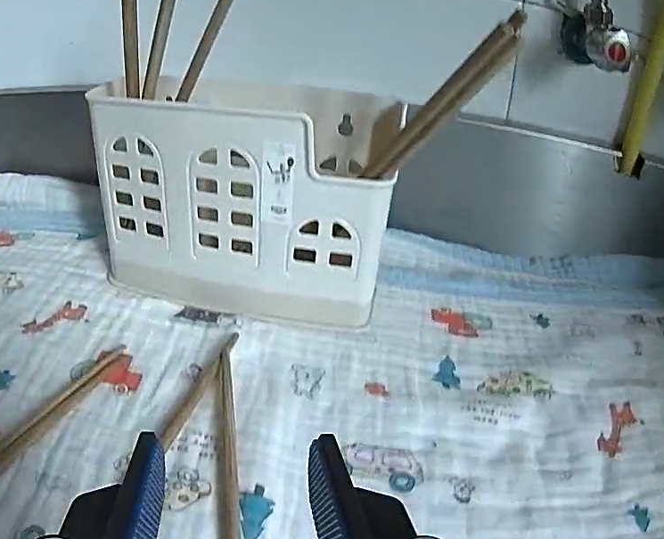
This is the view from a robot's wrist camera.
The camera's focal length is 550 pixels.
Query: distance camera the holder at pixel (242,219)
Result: Its depth is about 32.9 cm.
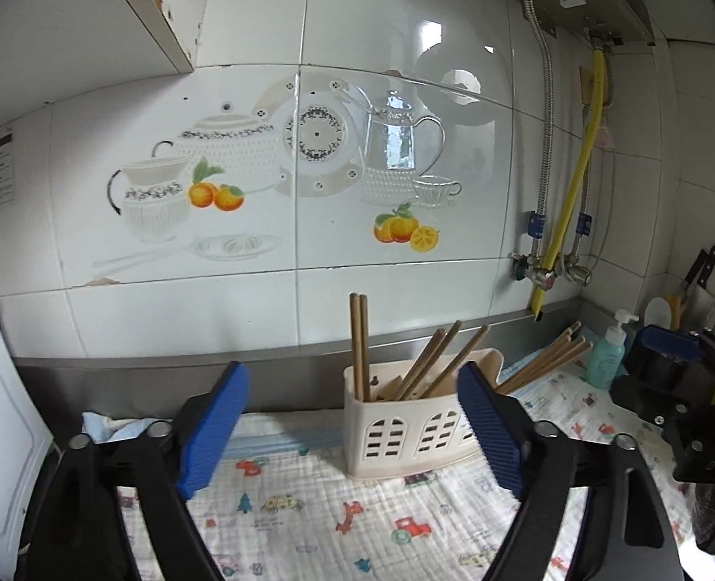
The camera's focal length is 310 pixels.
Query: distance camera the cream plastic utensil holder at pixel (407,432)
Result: Its depth is about 30.8 cm.
